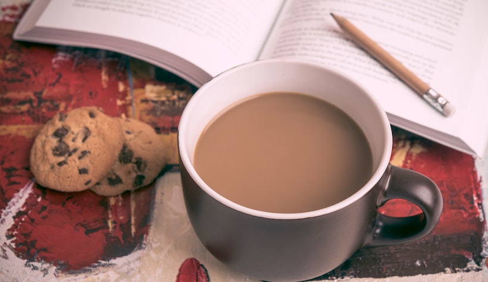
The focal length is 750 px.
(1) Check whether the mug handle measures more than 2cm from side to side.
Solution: Yes.
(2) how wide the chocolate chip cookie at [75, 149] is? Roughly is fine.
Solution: Roughly 6cm.
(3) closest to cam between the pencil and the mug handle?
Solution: The mug handle.
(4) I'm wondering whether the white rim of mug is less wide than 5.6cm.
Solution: No.
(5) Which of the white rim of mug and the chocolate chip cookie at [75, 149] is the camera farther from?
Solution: The chocolate chip cookie.
